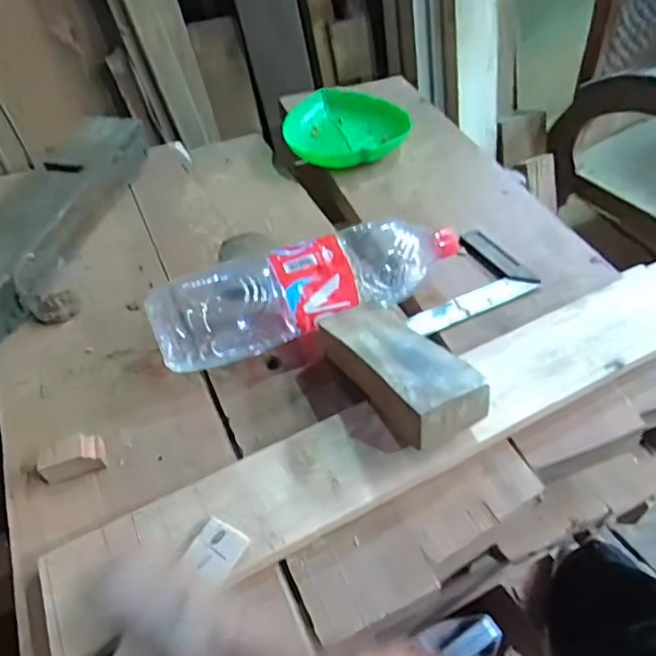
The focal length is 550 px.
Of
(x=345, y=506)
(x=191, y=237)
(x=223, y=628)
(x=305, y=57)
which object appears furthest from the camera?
(x=305, y=57)

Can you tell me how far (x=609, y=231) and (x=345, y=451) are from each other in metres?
1.145

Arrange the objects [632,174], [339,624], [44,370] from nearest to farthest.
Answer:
[339,624] → [44,370] → [632,174]

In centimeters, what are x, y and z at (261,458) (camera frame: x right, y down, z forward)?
(-5.5, 10.8, 44.1)

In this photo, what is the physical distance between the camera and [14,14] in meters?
0.814

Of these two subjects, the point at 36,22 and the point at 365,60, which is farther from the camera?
the point at 365,60

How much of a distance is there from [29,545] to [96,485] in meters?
0.066

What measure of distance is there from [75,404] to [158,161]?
17.59 inches

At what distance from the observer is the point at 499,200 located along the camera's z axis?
74.6 cm

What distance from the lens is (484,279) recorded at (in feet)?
2.021

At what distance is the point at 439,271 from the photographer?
621 mm

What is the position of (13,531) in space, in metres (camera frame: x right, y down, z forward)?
(-0.253, 0.164, 0.420)

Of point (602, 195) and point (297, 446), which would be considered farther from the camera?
point (602, 195)

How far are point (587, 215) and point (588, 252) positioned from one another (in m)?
0.837

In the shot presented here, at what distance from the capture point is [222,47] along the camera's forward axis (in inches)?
42.66

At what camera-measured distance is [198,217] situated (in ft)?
2.376

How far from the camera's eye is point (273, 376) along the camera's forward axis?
0.526 m

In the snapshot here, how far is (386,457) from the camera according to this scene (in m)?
0.436

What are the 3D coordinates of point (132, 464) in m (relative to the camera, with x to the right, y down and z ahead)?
(-0.171, 0.120, 0.465)

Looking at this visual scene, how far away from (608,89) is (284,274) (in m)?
1.028

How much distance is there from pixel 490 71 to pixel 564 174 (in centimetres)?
36.8

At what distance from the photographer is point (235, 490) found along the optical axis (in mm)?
422
